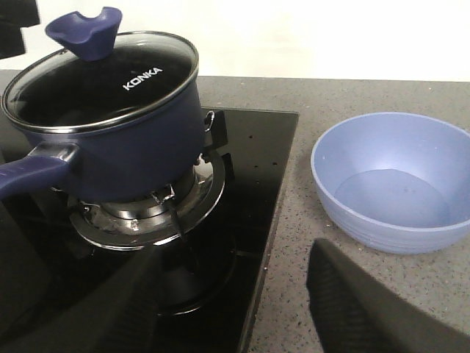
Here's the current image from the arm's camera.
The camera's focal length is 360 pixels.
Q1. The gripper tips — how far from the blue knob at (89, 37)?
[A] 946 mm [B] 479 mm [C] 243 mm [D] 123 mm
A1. C

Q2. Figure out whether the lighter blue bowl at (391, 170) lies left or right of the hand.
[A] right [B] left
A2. A

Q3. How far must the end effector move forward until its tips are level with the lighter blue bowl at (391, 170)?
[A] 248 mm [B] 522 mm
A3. A

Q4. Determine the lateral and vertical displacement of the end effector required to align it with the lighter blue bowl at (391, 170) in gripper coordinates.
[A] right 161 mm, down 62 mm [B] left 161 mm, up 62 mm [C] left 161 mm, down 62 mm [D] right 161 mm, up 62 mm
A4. A

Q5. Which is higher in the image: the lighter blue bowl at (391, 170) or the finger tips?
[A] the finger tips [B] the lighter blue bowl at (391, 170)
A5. B

